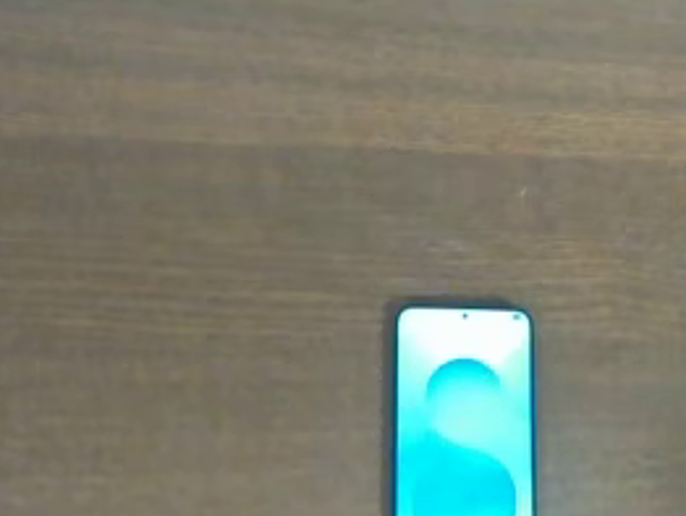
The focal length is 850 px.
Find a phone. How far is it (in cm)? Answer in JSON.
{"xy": [467, 451], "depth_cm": 44.8}
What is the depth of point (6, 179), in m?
0.435
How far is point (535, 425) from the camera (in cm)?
46.6
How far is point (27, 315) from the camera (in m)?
0.426
